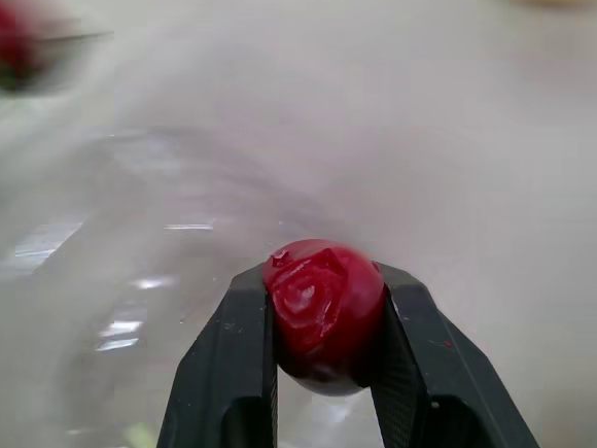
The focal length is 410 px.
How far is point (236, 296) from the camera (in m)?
0.073
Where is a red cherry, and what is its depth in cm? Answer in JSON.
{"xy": [325, 289], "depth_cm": 7.1}
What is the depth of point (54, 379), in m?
0.197
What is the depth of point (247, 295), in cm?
7.4
